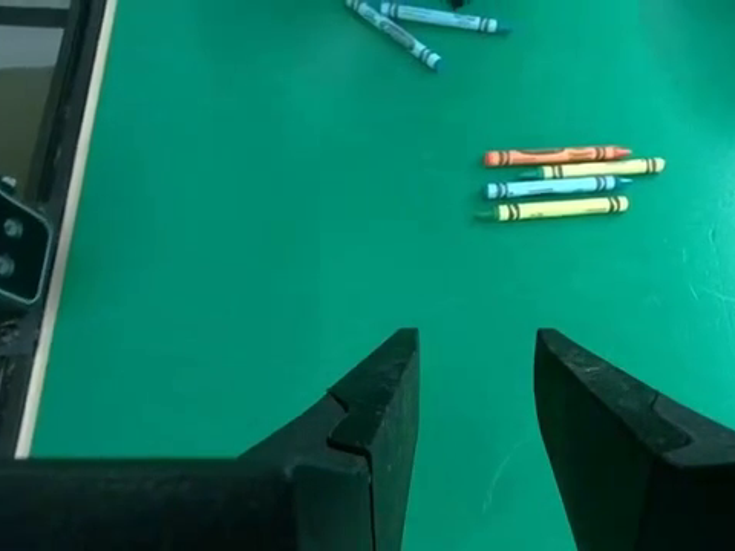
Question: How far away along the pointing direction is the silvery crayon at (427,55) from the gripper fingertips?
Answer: 24.5 cm

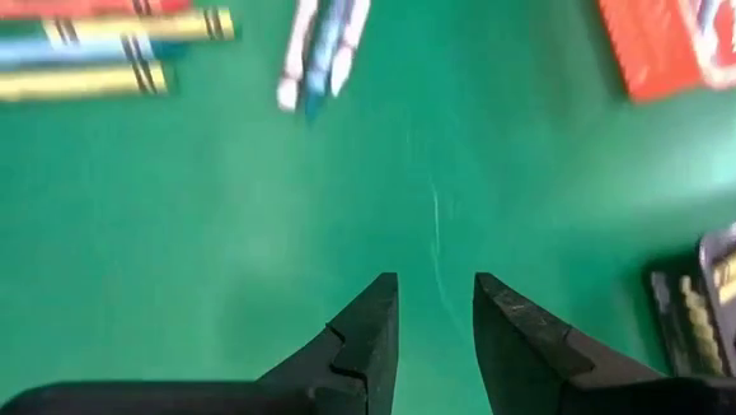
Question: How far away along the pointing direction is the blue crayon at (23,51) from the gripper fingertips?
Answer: 9.3 cm

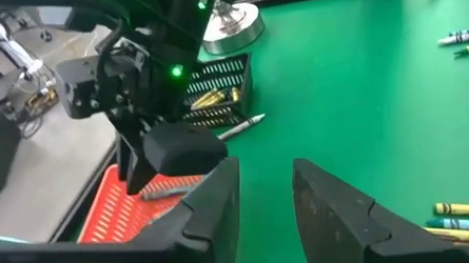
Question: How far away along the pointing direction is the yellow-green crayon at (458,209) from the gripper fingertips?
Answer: 14.9 cm

